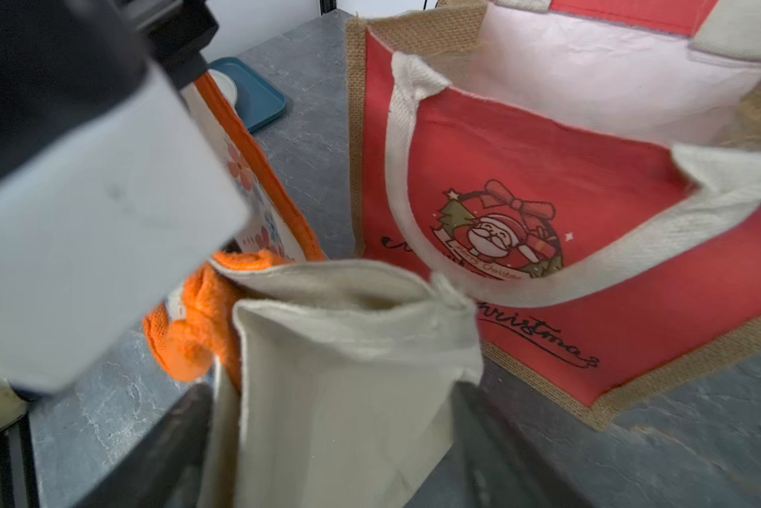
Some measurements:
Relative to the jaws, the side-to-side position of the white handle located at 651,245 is 6 in right.
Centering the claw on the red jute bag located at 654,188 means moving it 6 in right and 1 in up.
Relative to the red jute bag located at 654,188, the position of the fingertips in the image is lower.
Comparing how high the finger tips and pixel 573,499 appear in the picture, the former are higher.
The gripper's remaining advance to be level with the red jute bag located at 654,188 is 3 in.
